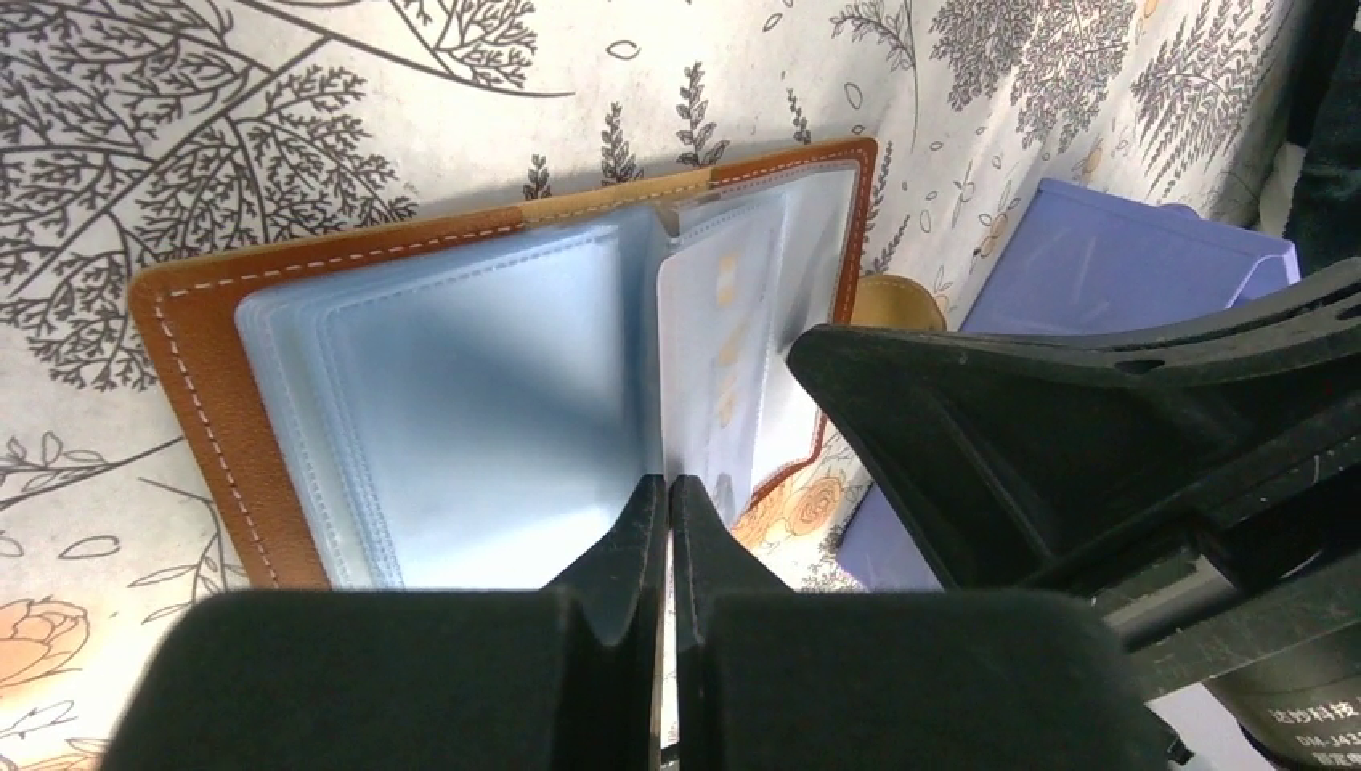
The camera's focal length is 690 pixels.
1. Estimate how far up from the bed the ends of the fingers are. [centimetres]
2.6 cm
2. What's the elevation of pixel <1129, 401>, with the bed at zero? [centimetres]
8.3 cm
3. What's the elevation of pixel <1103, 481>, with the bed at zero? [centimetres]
8.5 cm
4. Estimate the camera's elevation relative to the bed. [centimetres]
11.4 cm
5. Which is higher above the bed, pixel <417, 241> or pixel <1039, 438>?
Pixel <1039, 438>
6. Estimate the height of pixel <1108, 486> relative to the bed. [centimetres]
8.7 cm
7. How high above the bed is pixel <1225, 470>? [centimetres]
10.2 cm
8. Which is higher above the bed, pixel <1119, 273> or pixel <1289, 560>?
Pixel <1289, 560>
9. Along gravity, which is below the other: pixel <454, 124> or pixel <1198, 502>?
Pixel <454, 124>
